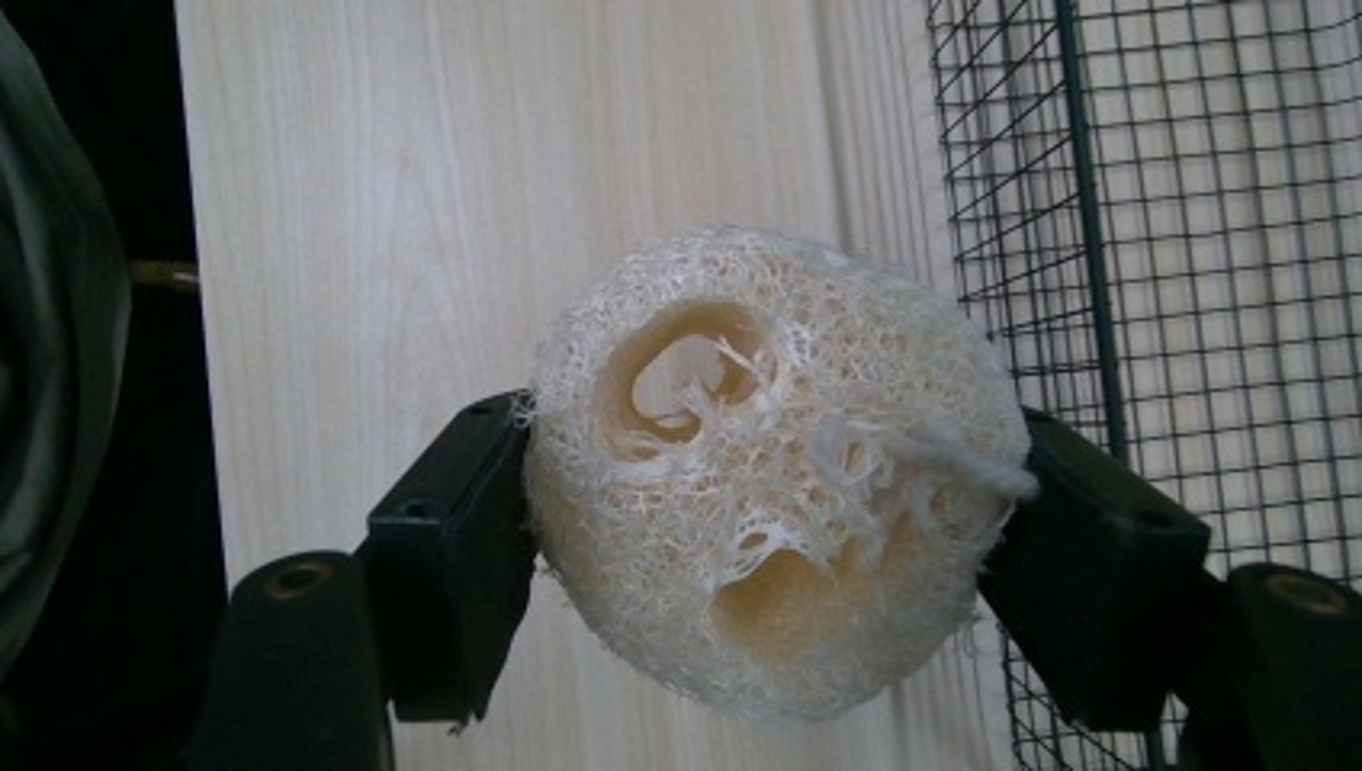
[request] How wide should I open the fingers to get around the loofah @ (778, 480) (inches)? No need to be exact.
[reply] 2 inches
